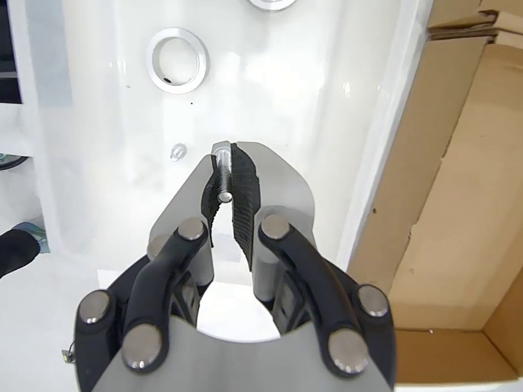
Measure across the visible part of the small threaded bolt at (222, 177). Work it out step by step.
True span ~ 2.8 cm
Edges: (221, 142), (223, 202)
Apparent span = sqrt((223 - 221)**2 + (202 - 142)**2) = 60 px
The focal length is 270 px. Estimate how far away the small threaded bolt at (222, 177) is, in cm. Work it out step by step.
Depth = focal length * true span / apparent span = 270 * 2.8 / 60 = 12.6 cm
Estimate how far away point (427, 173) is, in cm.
18.1
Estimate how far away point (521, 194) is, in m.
0.248
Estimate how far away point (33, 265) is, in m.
1.172
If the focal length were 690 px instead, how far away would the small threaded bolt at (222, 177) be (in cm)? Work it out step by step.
Depth = focal length * true span / apparent span = 690 * 2.8 / 60 = 32.2 cm
